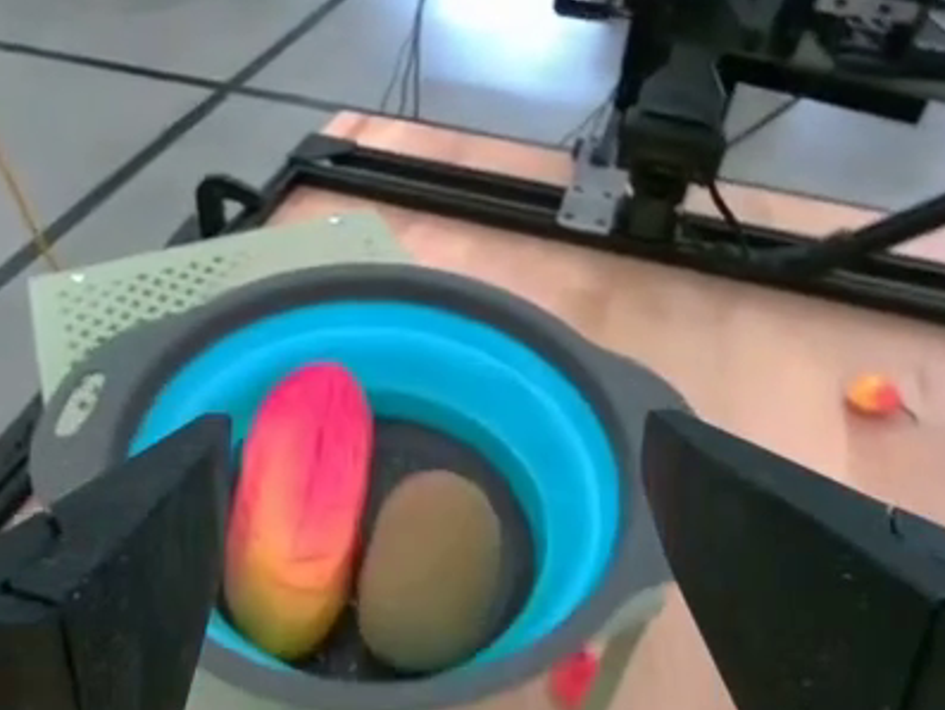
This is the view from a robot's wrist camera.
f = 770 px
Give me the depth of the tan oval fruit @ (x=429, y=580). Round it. 26 cm
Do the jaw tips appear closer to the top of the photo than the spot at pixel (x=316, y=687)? yes
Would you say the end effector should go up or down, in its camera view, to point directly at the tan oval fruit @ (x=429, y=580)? down
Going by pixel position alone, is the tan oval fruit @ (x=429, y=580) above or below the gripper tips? below
